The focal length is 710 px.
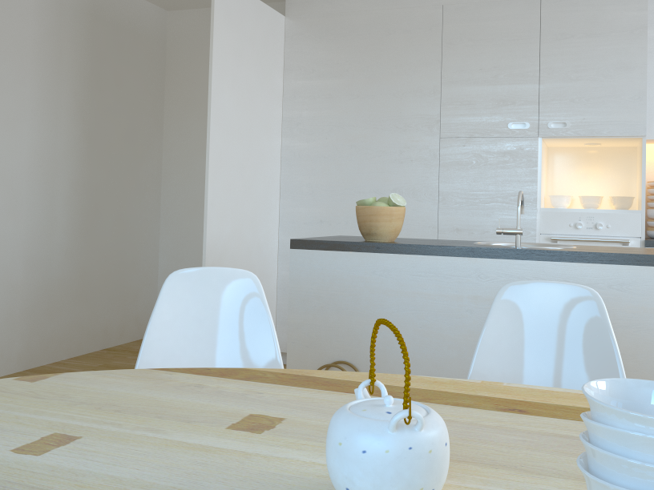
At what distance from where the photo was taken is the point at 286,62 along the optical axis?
4.80m

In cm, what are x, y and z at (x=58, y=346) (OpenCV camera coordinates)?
(-181, 68, 488)

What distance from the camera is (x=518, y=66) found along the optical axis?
4.26 metres

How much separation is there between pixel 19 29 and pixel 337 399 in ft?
13.0

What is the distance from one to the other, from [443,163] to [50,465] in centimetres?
374

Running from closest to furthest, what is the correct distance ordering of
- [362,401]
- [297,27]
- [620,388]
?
[620,388]
[362,401]
[297,27]

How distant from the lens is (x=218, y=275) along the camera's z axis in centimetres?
202

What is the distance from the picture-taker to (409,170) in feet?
14.8

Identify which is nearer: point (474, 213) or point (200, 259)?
point (474, 213)

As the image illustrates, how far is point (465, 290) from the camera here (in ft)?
8.63

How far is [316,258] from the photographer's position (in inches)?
112

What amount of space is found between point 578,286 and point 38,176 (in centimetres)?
377

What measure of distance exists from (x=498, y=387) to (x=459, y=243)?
4.81 ft

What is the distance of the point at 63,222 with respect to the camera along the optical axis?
15.9ft

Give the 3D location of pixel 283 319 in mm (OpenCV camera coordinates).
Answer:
(-296, 504, 4871)

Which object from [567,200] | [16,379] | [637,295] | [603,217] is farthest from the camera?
[567,200]

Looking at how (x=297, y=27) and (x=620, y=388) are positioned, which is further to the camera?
(x=297, y=27)

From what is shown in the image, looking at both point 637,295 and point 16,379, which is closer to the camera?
point 16,379

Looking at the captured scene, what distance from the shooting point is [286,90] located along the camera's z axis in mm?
4807

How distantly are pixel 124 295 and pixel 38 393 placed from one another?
4.35 metres

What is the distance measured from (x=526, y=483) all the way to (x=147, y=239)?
5.12 meters

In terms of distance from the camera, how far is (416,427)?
81 centimetres

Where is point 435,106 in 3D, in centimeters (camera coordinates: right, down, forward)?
(69, -88, 445)
